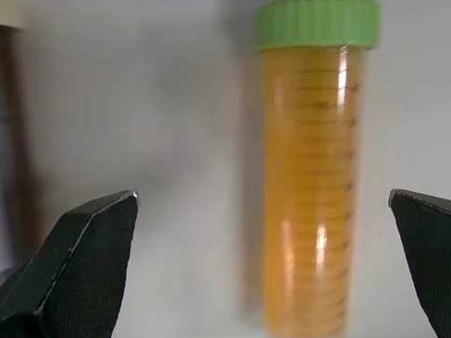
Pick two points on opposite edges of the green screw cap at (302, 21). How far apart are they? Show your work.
Physical size ≈ 3.7 cm
Edge pixels: (257, 22), (378, 20)
Apparent size = √((378 - 257)² + (22 - 20)²) = 121 px
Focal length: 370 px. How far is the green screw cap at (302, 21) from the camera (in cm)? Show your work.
Depth = focal length · physical size / apparent size = 370 · 3.7 / 121 = 11.3 cm
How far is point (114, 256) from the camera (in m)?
0.08
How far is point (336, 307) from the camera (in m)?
0.13
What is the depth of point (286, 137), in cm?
12.1
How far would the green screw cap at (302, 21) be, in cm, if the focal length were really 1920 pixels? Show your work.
Depth = focal length · physical size / apparent size = 1920 · 3.7 / 121 = 58.7 cm
